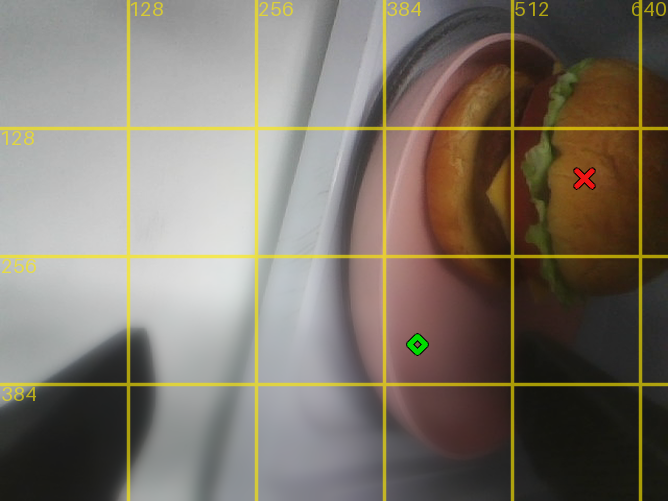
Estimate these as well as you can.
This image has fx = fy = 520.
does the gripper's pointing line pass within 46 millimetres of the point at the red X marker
no
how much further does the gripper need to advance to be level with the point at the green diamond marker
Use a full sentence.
The along-axis distance from the fingertips to the point at the green diamond marker works out to 125 millimetres.
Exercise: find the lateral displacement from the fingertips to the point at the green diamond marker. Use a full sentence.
In the left-right direction, the point at the green diamond marker is displaced from the claw by 45 millimetres right.
